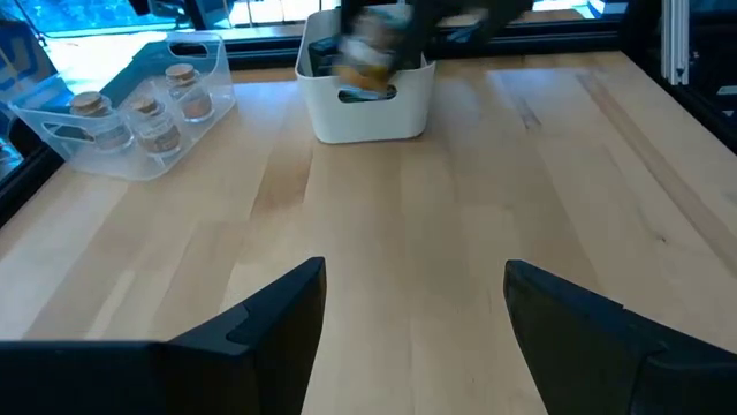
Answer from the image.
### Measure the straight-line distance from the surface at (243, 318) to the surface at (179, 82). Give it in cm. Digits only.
43.5

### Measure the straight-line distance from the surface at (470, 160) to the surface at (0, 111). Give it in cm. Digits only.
50.6

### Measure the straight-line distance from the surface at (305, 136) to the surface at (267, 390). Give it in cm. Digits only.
38.3

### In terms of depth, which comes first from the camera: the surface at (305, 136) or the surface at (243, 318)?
surface at (243, 318)

